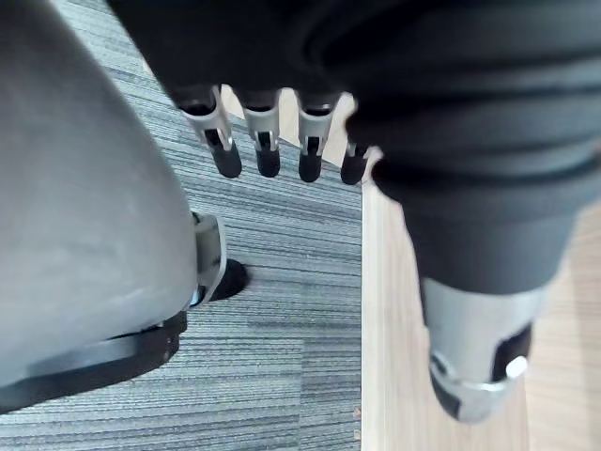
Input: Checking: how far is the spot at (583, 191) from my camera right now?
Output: I'd say 0.040 m.
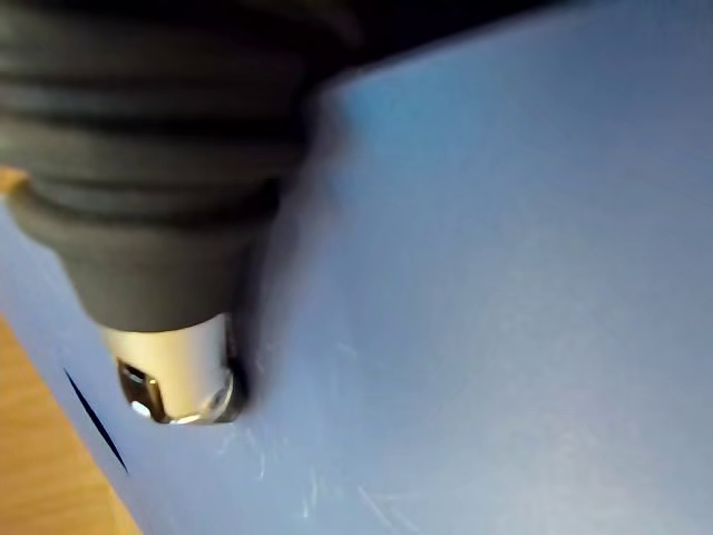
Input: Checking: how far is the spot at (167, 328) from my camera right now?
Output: I'd say 0.107 m.
